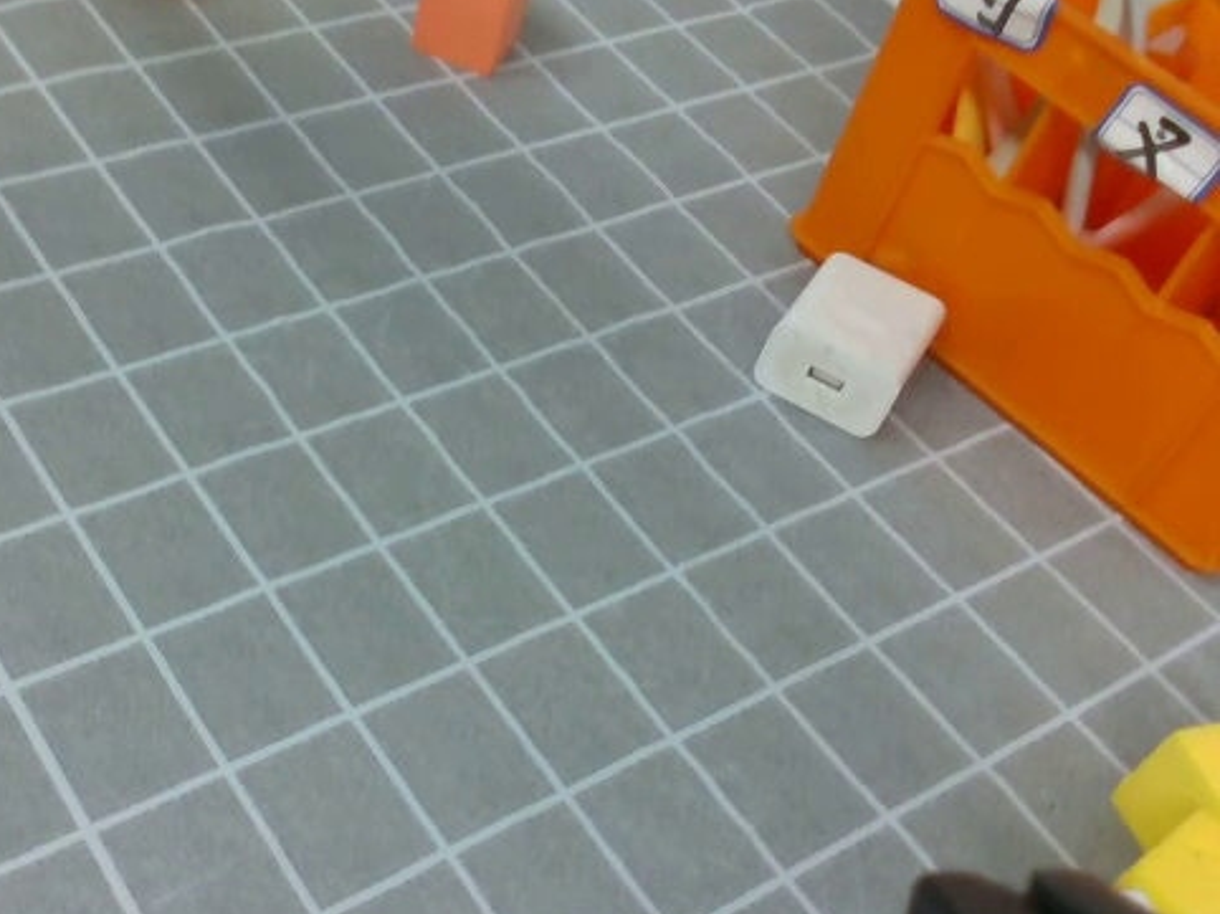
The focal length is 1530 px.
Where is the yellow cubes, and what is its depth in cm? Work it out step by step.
Pixel: (1180, 796)
Edges: (1158, 747), (1189, 816)
Size in pixels = √((1189 − 1158)² + (816 − 747)²) = 76 px
True size ≈ 2.0 cm
Distance = focal length × true size / size in pixels = 1530 × 2.0 / 76 = 40.3 cm
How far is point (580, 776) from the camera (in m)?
0.432
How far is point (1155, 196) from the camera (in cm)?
49.4
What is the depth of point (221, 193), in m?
0.560
